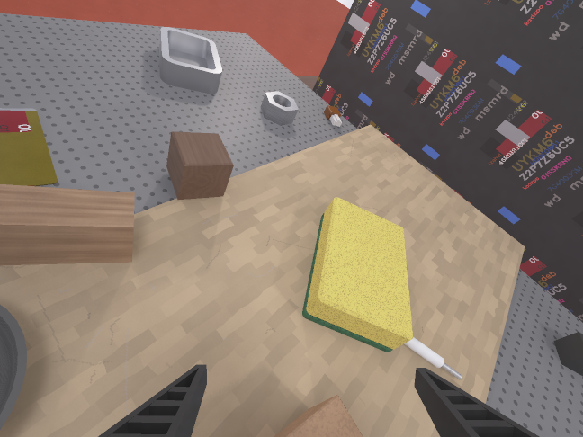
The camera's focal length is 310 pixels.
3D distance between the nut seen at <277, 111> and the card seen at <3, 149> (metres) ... 0.253
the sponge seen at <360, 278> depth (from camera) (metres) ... 0.222
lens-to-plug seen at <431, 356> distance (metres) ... 0.229
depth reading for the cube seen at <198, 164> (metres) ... 0.220
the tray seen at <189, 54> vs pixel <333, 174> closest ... pixel <333, 174>
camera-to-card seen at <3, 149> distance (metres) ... 0.211
